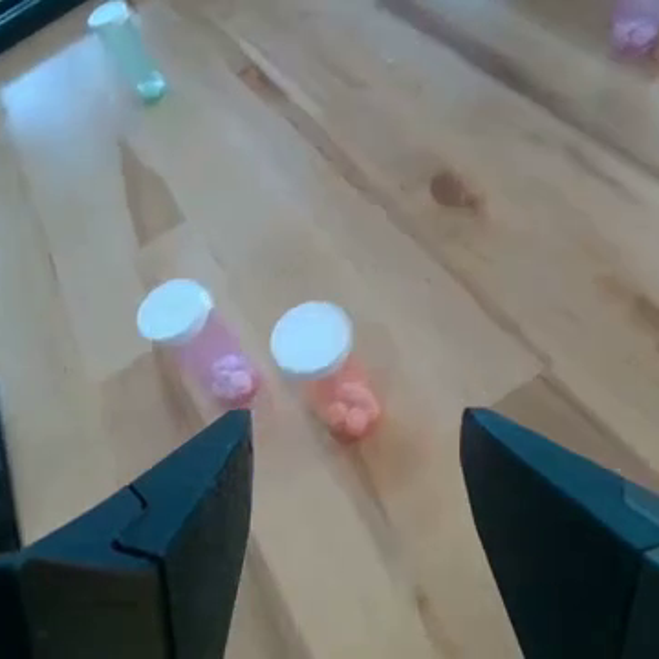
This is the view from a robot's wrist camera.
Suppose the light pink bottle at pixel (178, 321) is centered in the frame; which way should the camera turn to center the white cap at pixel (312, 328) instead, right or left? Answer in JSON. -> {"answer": "right"}
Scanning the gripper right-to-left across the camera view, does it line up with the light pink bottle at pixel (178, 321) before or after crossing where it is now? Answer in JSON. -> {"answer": "after"}
